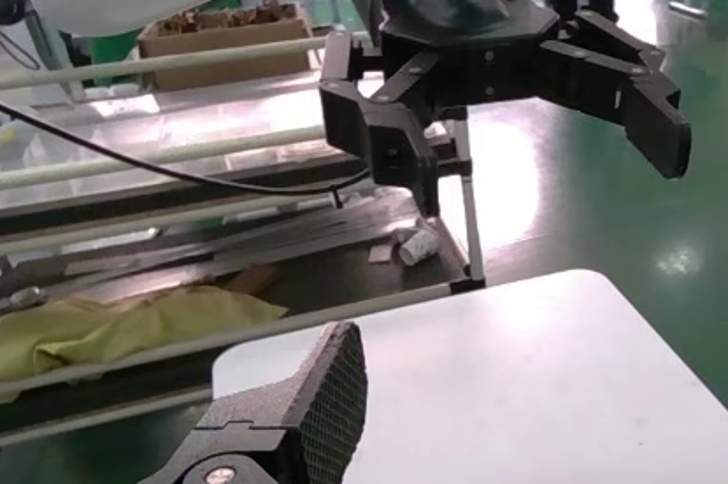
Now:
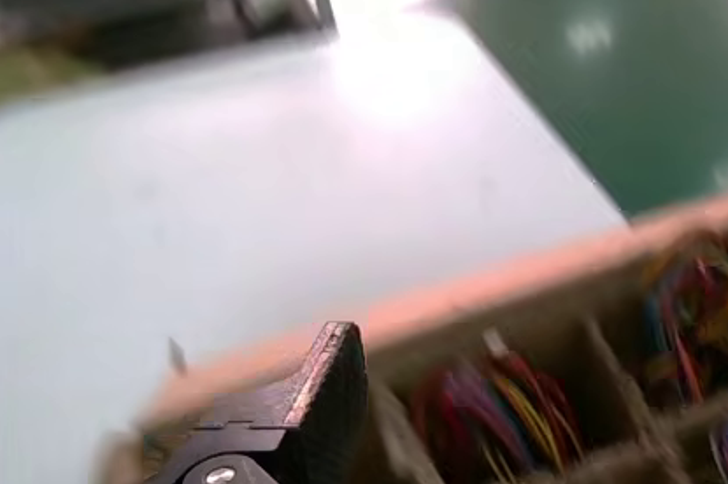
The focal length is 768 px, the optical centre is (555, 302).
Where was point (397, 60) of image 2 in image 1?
[553, 307]
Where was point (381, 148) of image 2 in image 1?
[545, 385]
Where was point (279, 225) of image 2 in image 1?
[463, 452]
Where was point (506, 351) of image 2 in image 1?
out of view
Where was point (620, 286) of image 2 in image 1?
out of view
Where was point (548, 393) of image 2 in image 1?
out of view
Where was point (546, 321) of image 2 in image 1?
out of view
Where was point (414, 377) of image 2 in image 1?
out of view
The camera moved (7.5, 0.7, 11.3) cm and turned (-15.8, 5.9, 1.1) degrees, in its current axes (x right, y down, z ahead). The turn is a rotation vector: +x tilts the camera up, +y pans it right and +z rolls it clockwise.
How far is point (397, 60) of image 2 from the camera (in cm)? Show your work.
Same point in image 1: (553, 307)
Lens distortion: small
Without the rotation = (553, 307) rotated by (15.8, -5.9, -1.1) degrees = (470, 90)
Parallax in x = 470 - 397 = 73 px
Pixels from centre = 470 - 555 = -85 px
Depth = (focal length * move right - pixels from centre * move ahead) / parallax = (768 * 7.5 - (-85) * 11.3) / 73 = (5760 - (-960.5)) / 73 = 6720.5 / 73 = 92.1 cm
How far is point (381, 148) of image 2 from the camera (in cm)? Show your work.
Same point in image 1: (545, 385)
Lens distortion: small
Without the rotation = (545, 385) rotated by (15.8, -5.9, -1.1) degrees = (464, 172)
Parallax in x = 464 - 381 = 83 px
Pixels from centre = 464 - 555 = -91 px
Depth = (focal length * move right - pixels from centre * move ahead) / parallax = (768 * 7.5 - (-91) * 11.3) / 83 = (5760 - (-1028.3)) / 83 = 6788.3 / 83 = 81.8 cm
